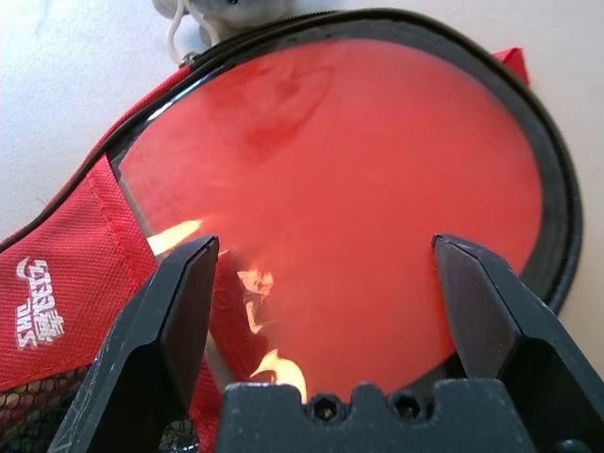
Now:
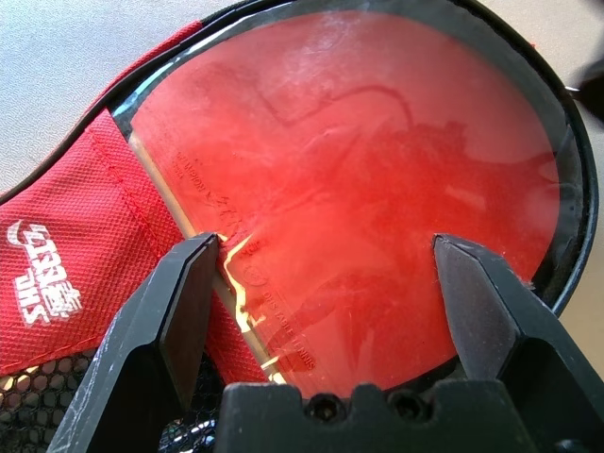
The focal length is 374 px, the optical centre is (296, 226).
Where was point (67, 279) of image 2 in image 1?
[55, 307]
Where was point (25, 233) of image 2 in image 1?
[30, 268]
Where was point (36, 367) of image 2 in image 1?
[23, 386]
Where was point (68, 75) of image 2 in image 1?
[84, 132]
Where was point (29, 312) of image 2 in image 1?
[22, 337]
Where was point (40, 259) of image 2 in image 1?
[37, 289]
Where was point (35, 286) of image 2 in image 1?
[30, 314]
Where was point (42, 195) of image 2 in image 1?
[48, 235]
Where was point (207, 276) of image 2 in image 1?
on the gripper
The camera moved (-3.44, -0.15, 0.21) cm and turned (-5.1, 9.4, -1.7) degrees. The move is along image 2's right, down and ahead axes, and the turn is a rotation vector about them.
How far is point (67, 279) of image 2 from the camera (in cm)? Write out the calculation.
Match in image 1: (55, 307)
Lens distortion: small
Corrected for the turn = (55, 307) rotated by (5.1, -9.4, 1.7) degrees = (-40, 272)
Disparity in x = -40 − 67 = -107 px
Pixels from centre = -40 − 296 = -336 px
Depth = (focal length × move right − pixels from centre × move ahead) / disparity = (374 × (-3.44) − (-336) × 0.21) / (-107) = (-1286.56 − (-70.56)) / (-107) = -1216 / (-107) = 11.4 cm
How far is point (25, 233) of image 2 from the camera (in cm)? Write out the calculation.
Match in image 1: (30, 268)
Lens distortion: small
Corrected for the turn = (30, 268) rotated by (5.1, -9.4, 1.7) degrees = (-75, 228)
Disparity in x = -75 − 25 = -100 px
Pixels from centre = -75 − 296 = -371 px
Depth = (focal length × move right − pixels from centre × move ahead) / disparity = (374 × (-3.44) − (-371) × 0.21) / (-100) = (-1286.56 − (-77.91)) / (-100) = -1208.65 / (-100) = 12.1 cm
